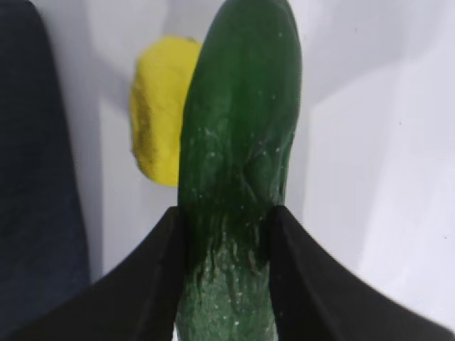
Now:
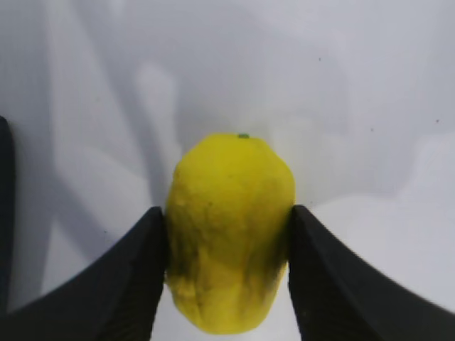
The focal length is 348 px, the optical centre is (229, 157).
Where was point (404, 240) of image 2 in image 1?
[318, 142]
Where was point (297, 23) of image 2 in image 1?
out of view
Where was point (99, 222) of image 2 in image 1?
[89, 121]
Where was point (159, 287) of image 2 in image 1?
on the gripper
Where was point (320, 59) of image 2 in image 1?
out of view
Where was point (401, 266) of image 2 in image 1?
[314, 162]
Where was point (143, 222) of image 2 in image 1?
on the gripper
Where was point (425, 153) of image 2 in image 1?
[339, 71]
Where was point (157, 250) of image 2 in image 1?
on the gripper
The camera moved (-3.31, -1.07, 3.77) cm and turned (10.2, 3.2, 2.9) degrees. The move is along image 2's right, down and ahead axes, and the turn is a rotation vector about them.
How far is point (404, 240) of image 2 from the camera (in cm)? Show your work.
Same point in image 1: (318, 142)
Lens distortion: small
Corrected for the turn = (318, 142) rotated by (-10.2, -3.2, -2.9) degrees = (299, 200)
Shift in x = 299 - 404 = -105 px
Pixels from centre = 299 - 229 = 70 px
Depth = (focal length × move right - pixels from centre × move ahead) / shift = (348 × (-3.31) - 70 × 3.77) / (-105) = (-1151.88 - 263.9) / (-105) = -1415.78 / (-105) = 13.5 cm
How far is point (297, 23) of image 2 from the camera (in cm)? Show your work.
Same point in image 1: out of view, so can't triangulate
Estimated depth ≈ 13.8 cm
